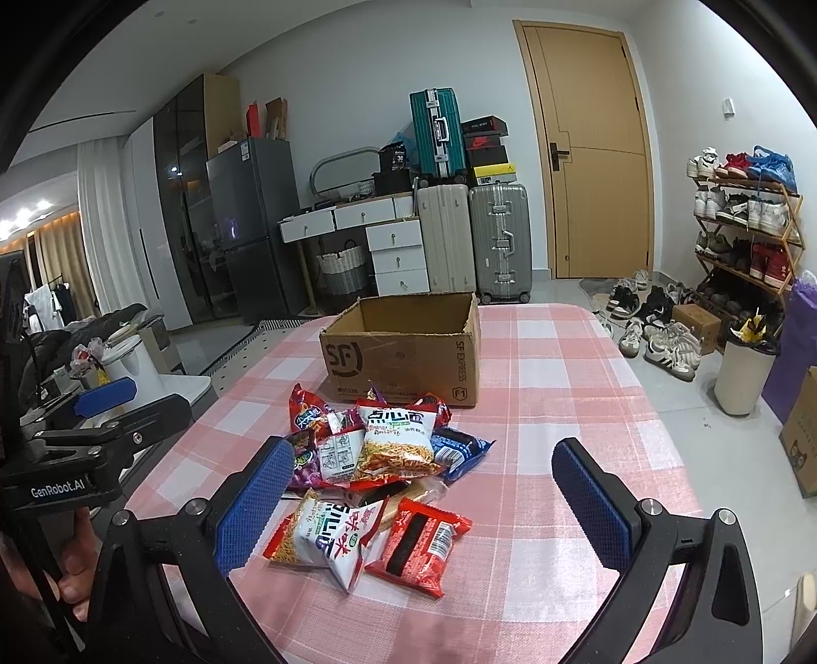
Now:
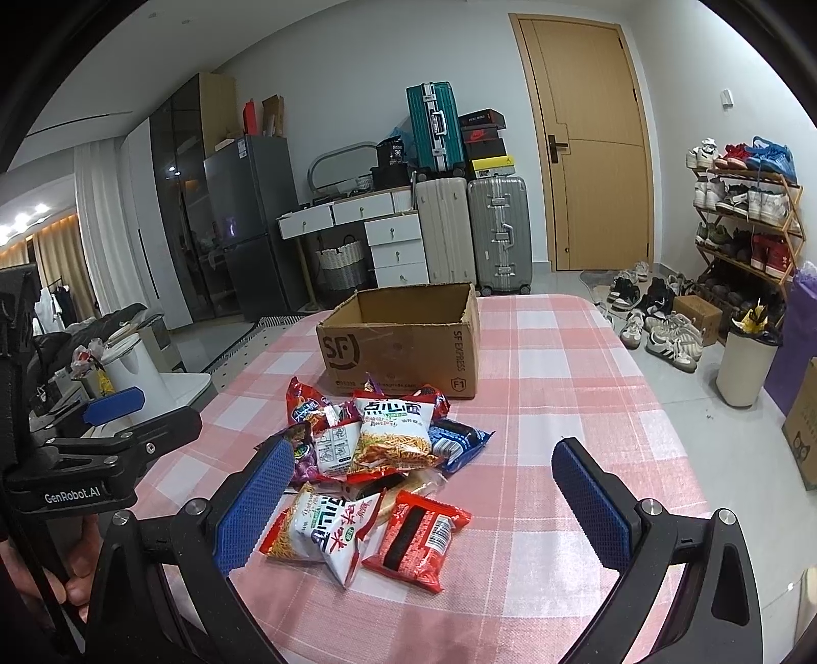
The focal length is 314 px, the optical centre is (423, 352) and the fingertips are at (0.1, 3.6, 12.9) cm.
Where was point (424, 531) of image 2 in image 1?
[427, 538]
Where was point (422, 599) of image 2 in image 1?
[423, 604]
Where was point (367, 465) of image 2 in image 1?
[370, 473]
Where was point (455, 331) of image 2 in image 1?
[457, 341]
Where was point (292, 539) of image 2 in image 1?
[296, 545]
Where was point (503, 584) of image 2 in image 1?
[502, 589]
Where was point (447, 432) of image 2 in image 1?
[448, 441]
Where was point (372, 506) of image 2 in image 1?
[375, 513]
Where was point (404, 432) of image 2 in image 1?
[407, 440]
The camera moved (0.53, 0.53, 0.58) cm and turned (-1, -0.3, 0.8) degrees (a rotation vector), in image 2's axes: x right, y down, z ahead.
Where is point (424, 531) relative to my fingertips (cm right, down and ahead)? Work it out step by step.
Match in image 1: (427, 538)
Lens distortion: too large to triangulate
Estimated depth ≈ 23.1 cm
Right of the camera ≈ 0.1 cm
Down from the camera ≈ 15.0 cm
Offset = (right, down, depth) - fingertips = (0.1, 15.0, 23.1) - (0.1, 3.6, 12.9) = (0.0, 11.4, 10.2) cm
Between the fingers? no
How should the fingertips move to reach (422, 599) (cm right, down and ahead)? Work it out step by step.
Match in image 1: (423, 604)
Lens distortion: too large to triangulate
Estimated depth ≈ 20.1 cm
Right of the camera ≈ -0.1 cm
Down from the camera ≈ 20.5 cm
Offset = (right, down, depth) - fingertips = (-0.1, 20.5, 20.1) - (0.1, 3.6, 12.9) = (-0.2, 16.9, 7.2) cm
Between the fingers? no
